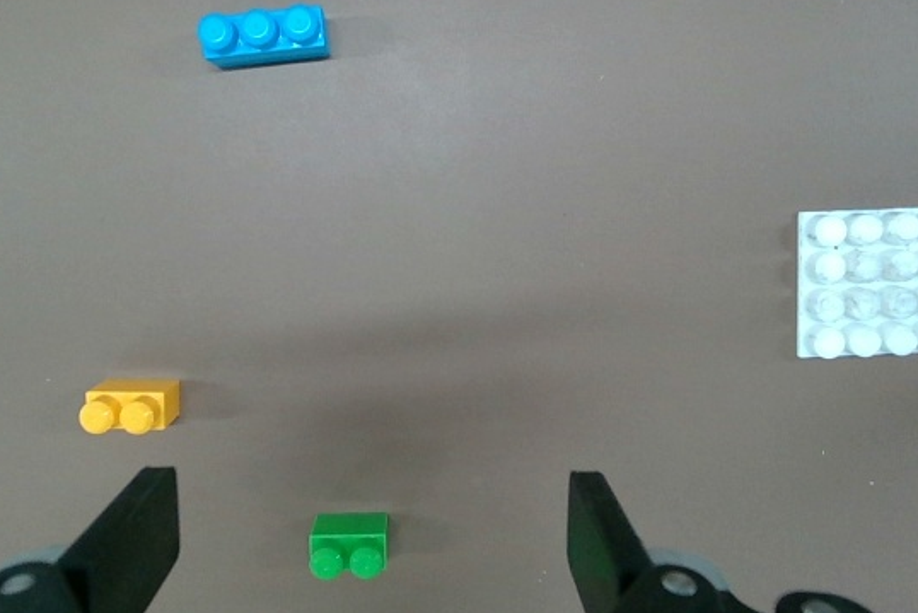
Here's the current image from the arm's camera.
Q: What horizontal direction, left or right, takes the green two-stud brick seen at column 348, row 547 to the yellow block seen at column 132, row 407 in this picture?
A: Left
Q: Is the green two-stud brick seen at column 348, row 547 under 31 mm wide?
A: No
Q: Does the longer blue brick seen at column 263, row 33 need moving right or left to be centred horizontally in the frame?
A: Right
Q: To head to the longer blue brick seen at column 263, row 33, should the yellow block seen at column 132, row 407 move down or up in the image?
A: Up
